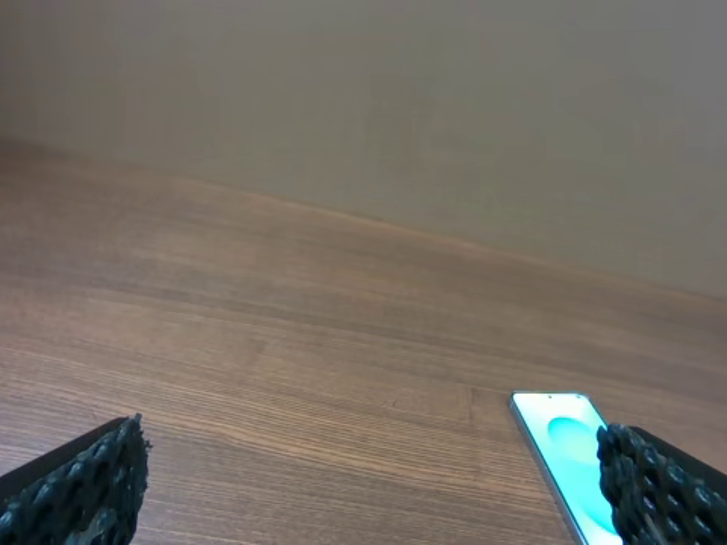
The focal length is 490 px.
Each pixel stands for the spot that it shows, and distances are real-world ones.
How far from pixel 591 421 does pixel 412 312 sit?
0.584ft

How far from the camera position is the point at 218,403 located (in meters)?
0.323

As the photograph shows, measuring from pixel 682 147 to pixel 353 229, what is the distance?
0.395m

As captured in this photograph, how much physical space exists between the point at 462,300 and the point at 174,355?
0.280 metres

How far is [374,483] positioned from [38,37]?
616 millimetres

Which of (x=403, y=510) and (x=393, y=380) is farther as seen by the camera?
(x=393, y=380)

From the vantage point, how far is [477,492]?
29.7cm

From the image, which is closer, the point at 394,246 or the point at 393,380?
the point at 393,380

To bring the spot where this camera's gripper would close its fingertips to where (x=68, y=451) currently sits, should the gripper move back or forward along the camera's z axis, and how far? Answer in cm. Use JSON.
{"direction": "back", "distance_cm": 1.7}

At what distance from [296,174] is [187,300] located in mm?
258

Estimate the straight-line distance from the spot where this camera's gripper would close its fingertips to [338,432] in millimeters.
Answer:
237

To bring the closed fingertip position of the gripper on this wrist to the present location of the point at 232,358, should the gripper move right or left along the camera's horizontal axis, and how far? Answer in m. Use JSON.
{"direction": "left", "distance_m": 0.099}

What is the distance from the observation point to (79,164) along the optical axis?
1.995 feet

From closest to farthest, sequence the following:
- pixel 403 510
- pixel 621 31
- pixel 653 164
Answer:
1. pixel 403 510
2. pixel 621 31
3. pixel 653 164

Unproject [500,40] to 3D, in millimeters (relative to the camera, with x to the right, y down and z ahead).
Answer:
(147, -249, 520)

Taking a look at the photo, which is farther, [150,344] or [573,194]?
[573,194]

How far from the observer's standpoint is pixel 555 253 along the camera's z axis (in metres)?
0.629

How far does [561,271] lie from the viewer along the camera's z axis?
0.610 metres

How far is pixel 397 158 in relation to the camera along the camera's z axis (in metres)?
0.593

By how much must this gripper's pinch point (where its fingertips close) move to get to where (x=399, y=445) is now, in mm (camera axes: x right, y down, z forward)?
(20, 79, 225)

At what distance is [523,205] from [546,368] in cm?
24.8

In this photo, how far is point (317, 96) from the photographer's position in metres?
0.569

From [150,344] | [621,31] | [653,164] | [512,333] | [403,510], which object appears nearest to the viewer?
[403,510]

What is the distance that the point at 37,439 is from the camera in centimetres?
27.3

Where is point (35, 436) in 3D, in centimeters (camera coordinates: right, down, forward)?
(-18.0, 9.0, 27.5)

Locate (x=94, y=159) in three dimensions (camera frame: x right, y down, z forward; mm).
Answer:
(-338, -142, 630)

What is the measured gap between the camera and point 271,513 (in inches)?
10.28
